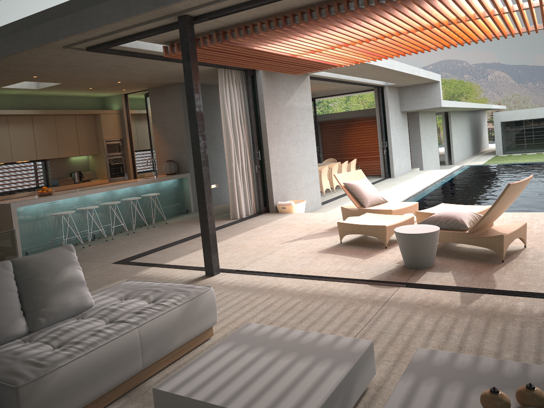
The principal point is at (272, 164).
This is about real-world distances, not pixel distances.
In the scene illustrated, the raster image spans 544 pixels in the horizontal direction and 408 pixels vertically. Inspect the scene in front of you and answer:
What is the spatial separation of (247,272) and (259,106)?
4794 millimetres

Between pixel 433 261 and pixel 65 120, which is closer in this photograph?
pixel 433 261

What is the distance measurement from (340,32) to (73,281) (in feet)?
14.3

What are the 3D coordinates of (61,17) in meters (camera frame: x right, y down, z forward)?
(-2.54, -1.78, 5.67)

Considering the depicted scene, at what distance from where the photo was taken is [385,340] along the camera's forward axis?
10.9 ft

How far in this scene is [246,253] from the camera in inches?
250

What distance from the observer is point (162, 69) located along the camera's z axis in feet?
28.2

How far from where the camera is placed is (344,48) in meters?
7.28

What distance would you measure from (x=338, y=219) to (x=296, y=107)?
3.42m

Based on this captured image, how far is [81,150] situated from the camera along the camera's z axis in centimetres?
1090

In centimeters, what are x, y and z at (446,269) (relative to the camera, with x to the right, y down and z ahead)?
(179, 108, 482)

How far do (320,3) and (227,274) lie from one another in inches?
128

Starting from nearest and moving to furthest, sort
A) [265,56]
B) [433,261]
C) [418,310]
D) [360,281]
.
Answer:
[418,310]
[360,281]
[433,261]
[265,56]

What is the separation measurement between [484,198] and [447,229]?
5.98 m

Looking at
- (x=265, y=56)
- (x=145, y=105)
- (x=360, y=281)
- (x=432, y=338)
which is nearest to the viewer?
(x=432, y=338)

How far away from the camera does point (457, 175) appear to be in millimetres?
15739

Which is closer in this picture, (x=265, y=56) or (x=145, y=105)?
(x=265, y=56)

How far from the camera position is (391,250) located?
5782 mm

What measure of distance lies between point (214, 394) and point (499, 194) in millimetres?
10348

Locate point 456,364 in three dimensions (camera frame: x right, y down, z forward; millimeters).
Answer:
(946, 1025, 2406)

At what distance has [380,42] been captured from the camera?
702 cm

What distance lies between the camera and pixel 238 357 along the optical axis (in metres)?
2.73

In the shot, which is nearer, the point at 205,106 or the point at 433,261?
the point at 433,261
